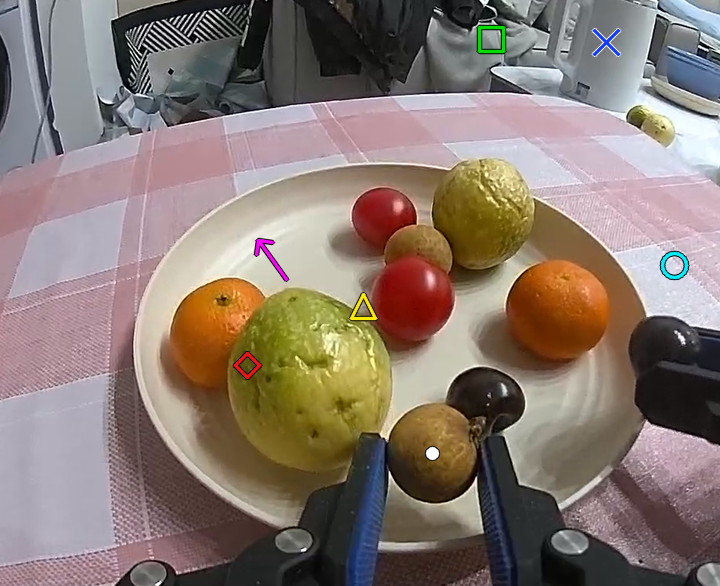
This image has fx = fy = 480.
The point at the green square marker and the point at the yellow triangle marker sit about 1112 mm from each other.
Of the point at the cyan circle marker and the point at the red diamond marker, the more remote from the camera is the point at the cyan circle marker.
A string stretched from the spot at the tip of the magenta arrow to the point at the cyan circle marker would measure 226 mm.
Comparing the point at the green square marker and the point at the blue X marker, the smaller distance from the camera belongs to the point at the blue X marker.
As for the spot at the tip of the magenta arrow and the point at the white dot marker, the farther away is the spot at the tip of the magenta arrow.
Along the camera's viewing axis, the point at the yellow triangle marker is 197 mm out.
